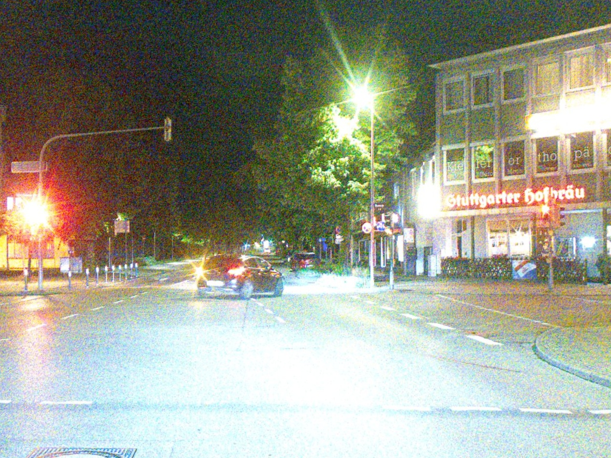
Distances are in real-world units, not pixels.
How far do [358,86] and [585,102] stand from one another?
11812 mm

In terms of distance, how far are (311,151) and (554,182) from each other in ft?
35.7

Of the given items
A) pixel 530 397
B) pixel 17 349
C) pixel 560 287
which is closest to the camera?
pixel 530 397

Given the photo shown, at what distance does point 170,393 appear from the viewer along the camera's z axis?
8832mm

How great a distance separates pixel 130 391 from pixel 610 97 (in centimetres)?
3089

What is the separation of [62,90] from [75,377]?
5251cm

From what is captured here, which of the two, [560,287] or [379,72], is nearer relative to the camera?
[560,287]

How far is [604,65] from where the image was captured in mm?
35620

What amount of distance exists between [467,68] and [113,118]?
28040mm

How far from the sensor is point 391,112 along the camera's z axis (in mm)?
40286

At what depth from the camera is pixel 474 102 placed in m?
40.2

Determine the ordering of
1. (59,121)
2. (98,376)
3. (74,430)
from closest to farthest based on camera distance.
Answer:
1. (74,430)
2. (98,376)
3. (59,121)

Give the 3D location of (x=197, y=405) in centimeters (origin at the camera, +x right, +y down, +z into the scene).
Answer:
(-106, 166, 820)

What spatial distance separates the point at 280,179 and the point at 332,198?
4.17 meters

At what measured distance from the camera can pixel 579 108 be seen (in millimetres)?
35944

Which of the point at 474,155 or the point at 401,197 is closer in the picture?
the point at 474,155

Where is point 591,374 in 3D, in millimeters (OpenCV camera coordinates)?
(3598, 1751, 10751)

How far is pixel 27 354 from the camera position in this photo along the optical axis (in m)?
11.9

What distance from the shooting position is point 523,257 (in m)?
40.7

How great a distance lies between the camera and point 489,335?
15980 millimetres

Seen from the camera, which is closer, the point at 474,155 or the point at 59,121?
the point at 474,155

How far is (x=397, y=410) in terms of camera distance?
8226 millimetres

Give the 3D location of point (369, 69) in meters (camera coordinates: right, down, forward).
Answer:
(3.15, -7.56, 42.02)
